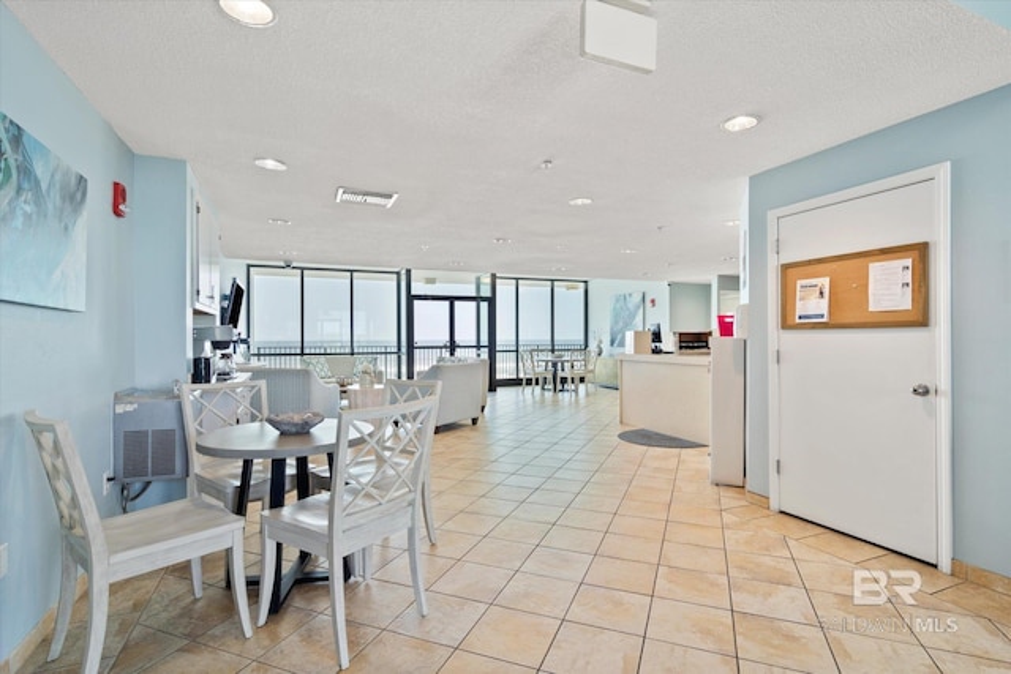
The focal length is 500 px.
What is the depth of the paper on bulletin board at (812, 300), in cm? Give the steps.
Endpoints: (812, 277), (812, 323)
Physical size ≈ 28.7 cm
Size in pixels = 323 - 277 = 46 px
Depth = focal length × physical size / size in pixels = 500 × 28.7 / 46 = 312.0 cm
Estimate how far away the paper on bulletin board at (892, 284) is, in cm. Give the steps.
Endpoints: (889, 260), (889, 311)
Physical size ≈ 28.5 cm
Size in pixels = 311 - 260 = 51 px
Depth = focal length × physical size / size in pixels = 500 × 28.5 / 51 = 279.4 cm
